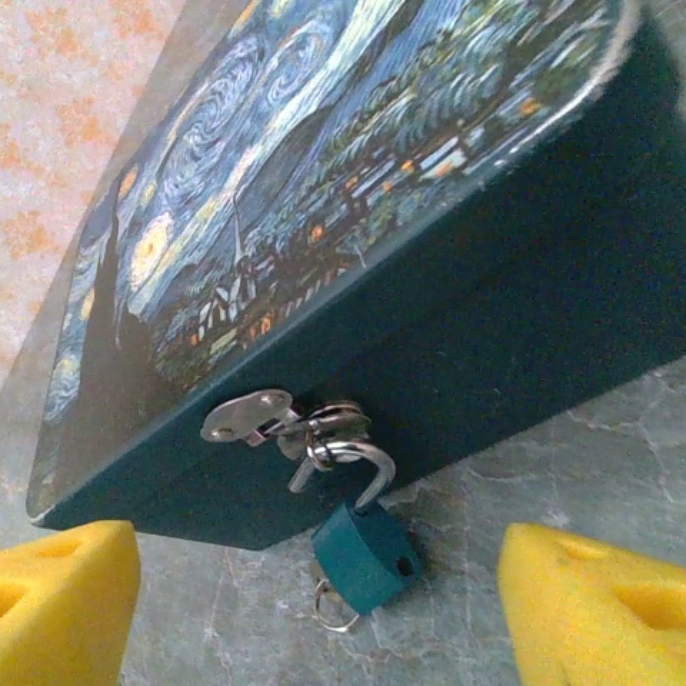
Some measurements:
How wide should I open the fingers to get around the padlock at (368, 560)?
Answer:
Approximately 24 millimeters.
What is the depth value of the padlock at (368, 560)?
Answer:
Looks like 132 millimeters.
